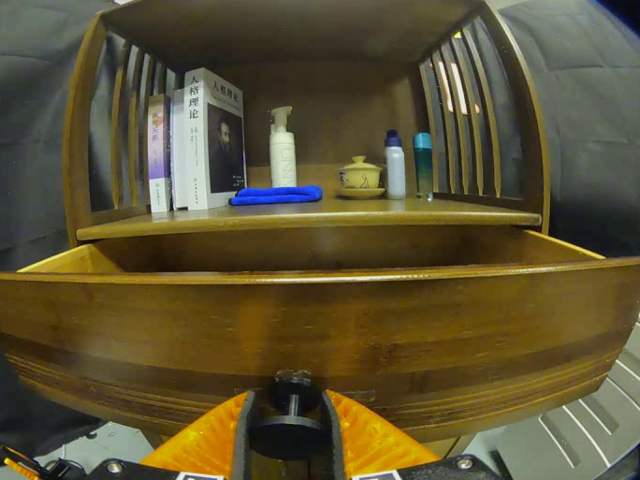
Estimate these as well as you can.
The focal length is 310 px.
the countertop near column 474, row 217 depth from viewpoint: 286 millimetres
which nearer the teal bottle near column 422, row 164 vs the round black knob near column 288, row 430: The round black knob
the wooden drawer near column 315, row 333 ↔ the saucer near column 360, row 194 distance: 419 millimetres
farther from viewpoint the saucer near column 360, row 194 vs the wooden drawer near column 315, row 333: The saucer
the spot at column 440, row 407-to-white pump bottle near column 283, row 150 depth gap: 375 millimetres
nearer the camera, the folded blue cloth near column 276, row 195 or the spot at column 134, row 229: The spot at column 134, row 229
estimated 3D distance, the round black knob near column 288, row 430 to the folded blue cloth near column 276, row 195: 428 millimetres
